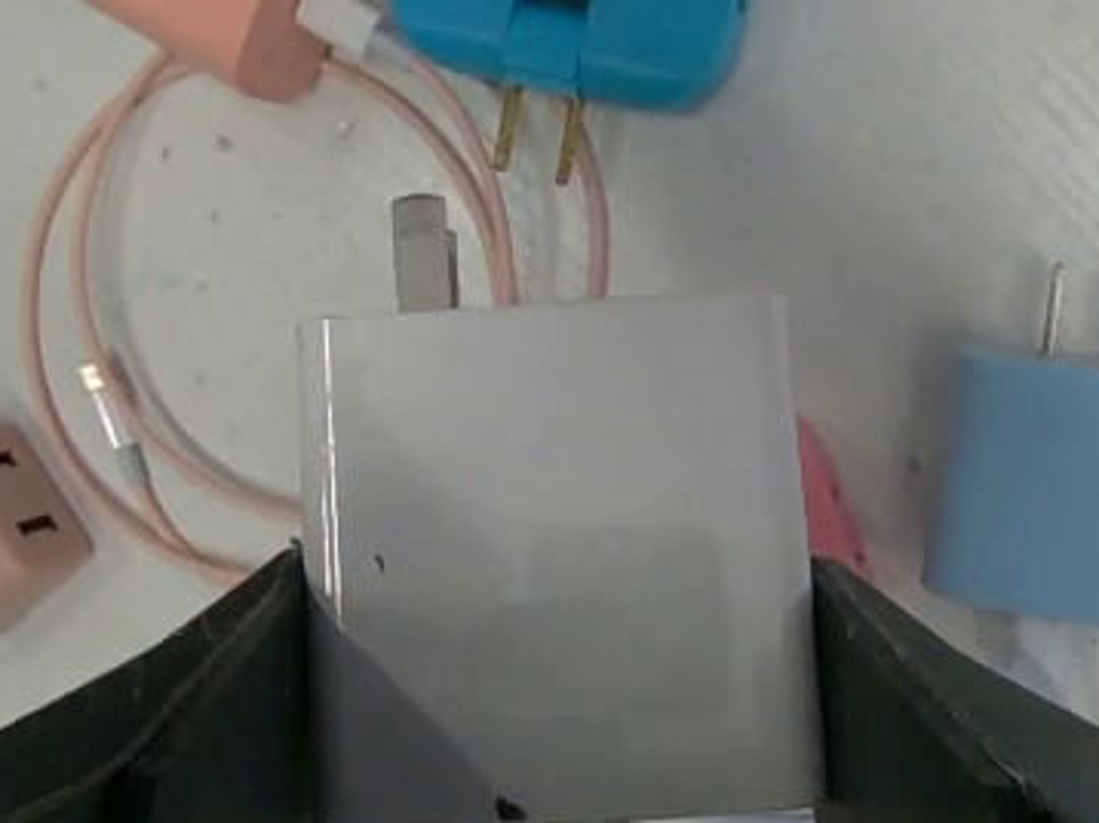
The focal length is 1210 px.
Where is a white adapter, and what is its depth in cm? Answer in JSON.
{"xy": [560, 526], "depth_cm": 12.4}
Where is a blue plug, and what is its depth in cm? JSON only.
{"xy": [1079, 471], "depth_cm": 19.4}
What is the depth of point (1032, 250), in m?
0.213
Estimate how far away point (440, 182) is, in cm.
24.6
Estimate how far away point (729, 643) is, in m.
0.123
